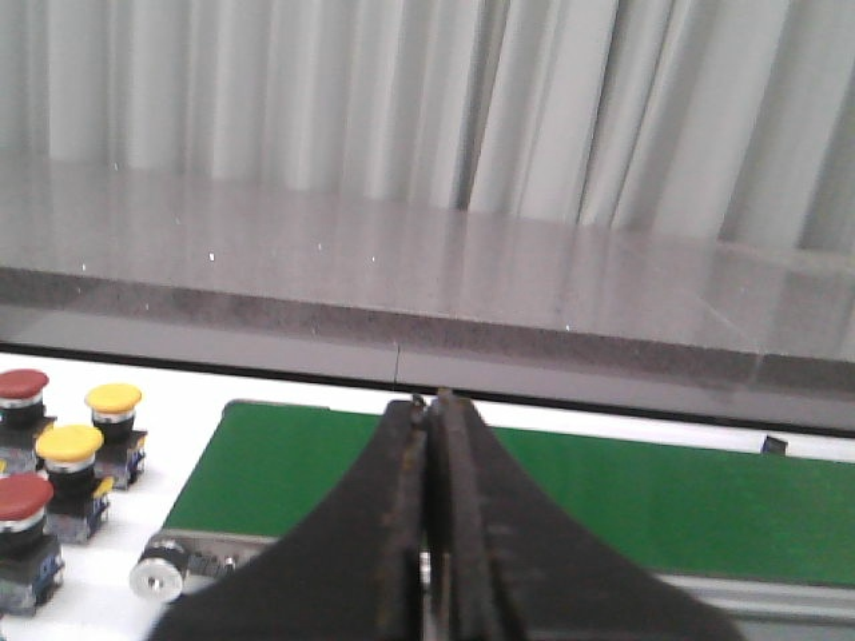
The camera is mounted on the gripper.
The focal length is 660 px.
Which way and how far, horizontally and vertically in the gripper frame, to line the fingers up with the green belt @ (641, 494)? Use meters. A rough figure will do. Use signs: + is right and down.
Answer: [+0.15, +0.22]
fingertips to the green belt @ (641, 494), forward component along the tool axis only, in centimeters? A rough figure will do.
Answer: 28
